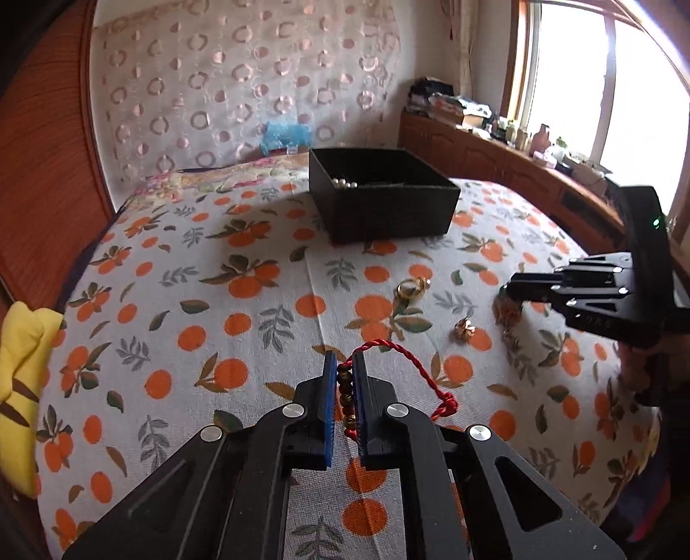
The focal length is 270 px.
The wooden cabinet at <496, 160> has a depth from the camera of 1218 mm.
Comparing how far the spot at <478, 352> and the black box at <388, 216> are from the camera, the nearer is the spot at <478, 352>.
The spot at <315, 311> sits 182 mm from the camera.
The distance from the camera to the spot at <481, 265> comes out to 236 mm.
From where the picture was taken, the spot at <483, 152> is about 1290 mm away.
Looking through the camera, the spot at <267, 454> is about 53 mm away.
